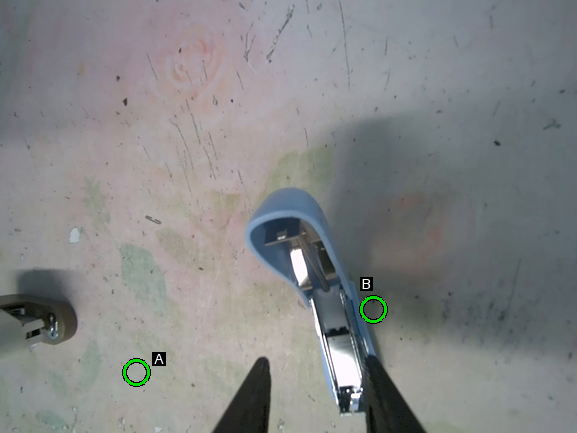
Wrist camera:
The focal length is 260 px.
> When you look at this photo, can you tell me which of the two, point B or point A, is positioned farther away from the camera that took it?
Point A.
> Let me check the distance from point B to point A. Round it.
7 in.
